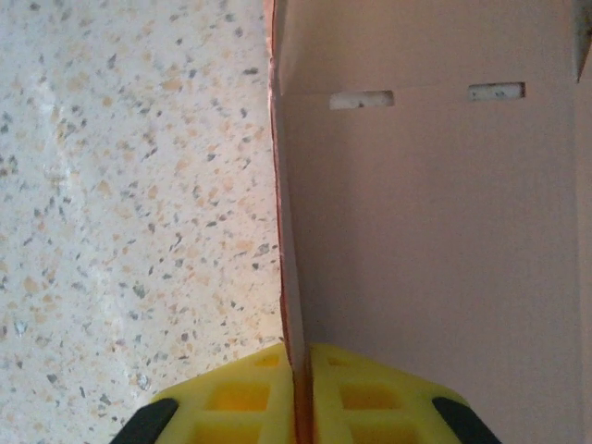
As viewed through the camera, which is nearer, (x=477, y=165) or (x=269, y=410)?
(x=269, y=410)

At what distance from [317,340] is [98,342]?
0.230 ft

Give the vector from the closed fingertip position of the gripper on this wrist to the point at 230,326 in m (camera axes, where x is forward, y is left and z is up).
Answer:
(0.025, 0.023, 0.002)

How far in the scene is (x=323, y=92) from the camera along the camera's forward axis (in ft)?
0.367

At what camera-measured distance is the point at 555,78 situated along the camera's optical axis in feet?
0.380

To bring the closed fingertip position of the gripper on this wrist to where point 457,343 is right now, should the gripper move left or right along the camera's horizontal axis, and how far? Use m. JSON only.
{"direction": "right", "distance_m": 0.052}

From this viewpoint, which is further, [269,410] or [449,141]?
[449,141]

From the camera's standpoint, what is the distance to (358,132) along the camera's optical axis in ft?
0.371

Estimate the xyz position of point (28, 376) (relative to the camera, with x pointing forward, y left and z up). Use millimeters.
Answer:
(114, 86, -48)

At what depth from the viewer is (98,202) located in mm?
111

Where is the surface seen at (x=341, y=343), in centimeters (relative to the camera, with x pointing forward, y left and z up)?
(11.7, -1.4, -3.8)

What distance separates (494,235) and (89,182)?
13.0 cm

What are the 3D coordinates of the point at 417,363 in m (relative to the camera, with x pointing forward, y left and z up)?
(0.120, -0.040, -0.046)

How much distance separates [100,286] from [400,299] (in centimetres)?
9.6

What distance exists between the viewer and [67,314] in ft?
0.372

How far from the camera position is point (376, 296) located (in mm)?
117

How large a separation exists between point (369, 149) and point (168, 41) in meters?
0.070

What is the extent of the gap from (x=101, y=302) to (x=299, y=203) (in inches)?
2.76

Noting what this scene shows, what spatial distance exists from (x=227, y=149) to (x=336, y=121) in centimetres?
3.5

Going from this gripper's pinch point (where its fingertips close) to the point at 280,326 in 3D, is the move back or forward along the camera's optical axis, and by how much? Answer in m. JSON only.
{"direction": "forward", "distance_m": 0.026}

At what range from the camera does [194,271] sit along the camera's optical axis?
0.115 metres

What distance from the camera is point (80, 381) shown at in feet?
0.378

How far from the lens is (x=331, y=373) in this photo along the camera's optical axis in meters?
0.072

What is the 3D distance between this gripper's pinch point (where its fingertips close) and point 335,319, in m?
0.026
